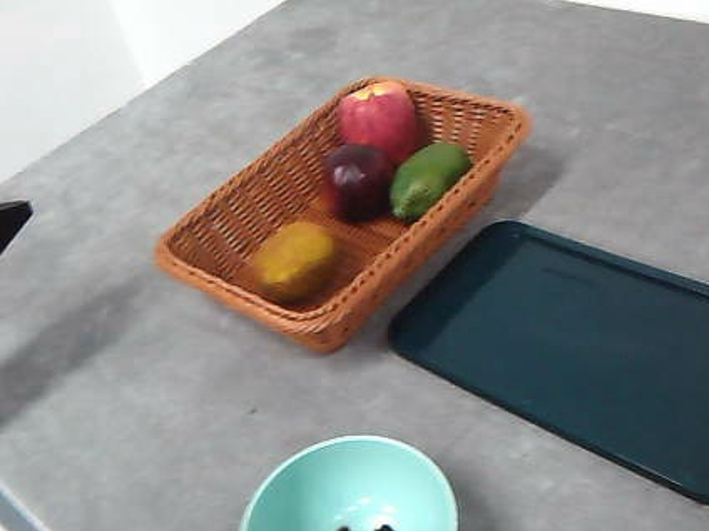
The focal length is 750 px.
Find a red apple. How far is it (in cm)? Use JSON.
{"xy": [375, 114], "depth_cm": 63.8}
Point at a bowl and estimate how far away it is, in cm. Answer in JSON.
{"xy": [365, 485], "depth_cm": 45.0}
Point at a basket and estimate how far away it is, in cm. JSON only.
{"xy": [204, 251], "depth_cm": 61.9}
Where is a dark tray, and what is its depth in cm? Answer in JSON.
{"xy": [676, 376], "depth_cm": 49.4}
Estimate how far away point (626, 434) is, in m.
0.47
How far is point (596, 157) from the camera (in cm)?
66.4
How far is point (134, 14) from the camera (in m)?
1.35
